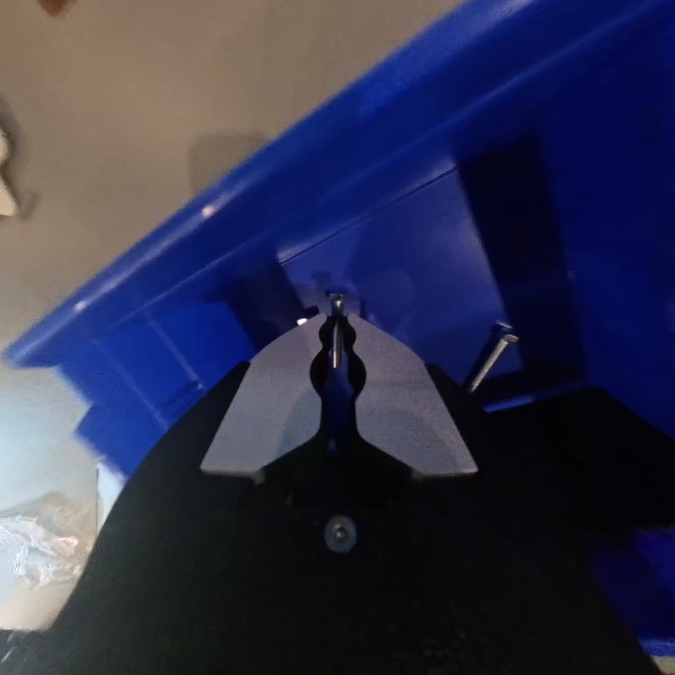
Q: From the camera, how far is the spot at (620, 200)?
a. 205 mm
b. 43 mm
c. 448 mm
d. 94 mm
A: d
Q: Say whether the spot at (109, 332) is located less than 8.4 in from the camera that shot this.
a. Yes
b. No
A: a
